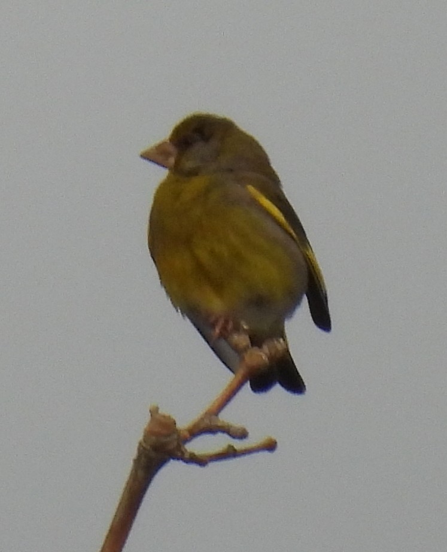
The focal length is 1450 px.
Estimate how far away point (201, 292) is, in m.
0.66
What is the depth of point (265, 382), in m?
0.68
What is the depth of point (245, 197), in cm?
68.2
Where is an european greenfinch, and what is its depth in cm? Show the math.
Position in the image: (231, 242)
Endpoints: (186, 118), (291, 391)
Apparent size = √((291 − 186)² + (391 − 118)²) = 292 px
Real size ≈ 13.5 cm
Depth = focal length × real size / apparent size = 1450 × 13.5 / 292 = 67.0 cm
